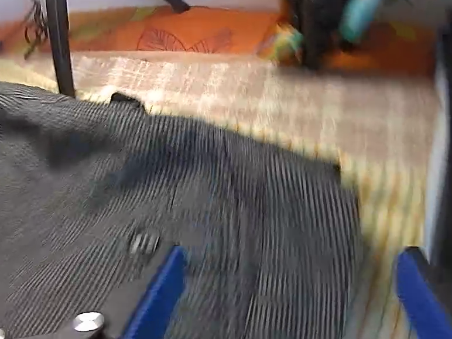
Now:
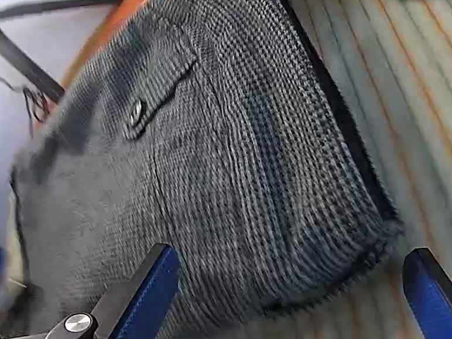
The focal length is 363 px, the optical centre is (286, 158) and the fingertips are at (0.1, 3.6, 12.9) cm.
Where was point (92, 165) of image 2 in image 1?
[55, 200]
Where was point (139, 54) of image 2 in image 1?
[176, 162]
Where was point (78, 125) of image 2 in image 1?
[68, 148]
